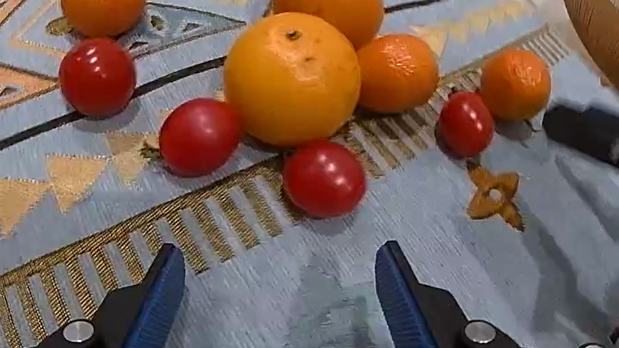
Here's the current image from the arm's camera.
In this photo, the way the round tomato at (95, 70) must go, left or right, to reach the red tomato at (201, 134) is right.
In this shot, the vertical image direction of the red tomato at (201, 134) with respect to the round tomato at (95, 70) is down.
